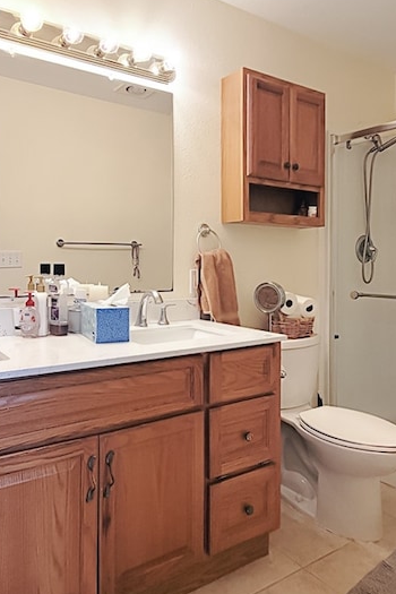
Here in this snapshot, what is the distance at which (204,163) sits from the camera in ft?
7.27

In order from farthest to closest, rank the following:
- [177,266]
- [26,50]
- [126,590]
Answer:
[177,266]
[26,50]
[126,590]

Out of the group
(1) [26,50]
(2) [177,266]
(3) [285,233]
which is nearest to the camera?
(1) [26,50]

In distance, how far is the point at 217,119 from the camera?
2.23 meters

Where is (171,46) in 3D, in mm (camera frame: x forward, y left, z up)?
(2085, 124, 1147)

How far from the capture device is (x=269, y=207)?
2.46m

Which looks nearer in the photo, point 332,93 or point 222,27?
point 222,27

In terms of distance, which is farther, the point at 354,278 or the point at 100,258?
the point at 354,278

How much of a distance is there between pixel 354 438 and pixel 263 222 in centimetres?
104

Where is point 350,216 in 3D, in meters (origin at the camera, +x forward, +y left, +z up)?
(2.87, -0.93, 0.50)

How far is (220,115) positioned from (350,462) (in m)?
1.66

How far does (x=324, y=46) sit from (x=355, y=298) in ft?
4.91

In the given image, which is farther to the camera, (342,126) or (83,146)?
(342,126)

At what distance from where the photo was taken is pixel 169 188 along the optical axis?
210 centimetres

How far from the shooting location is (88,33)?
1.85m

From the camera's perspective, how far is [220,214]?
2281 mm

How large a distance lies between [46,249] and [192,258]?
704mm

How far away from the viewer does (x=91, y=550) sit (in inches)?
53.2

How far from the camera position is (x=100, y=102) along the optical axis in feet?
6.23

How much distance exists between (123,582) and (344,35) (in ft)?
9.23

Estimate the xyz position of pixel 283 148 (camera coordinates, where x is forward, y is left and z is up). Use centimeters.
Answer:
(226, -41, 73)

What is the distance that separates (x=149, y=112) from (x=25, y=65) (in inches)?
21.6

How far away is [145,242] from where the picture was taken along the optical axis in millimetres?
2026
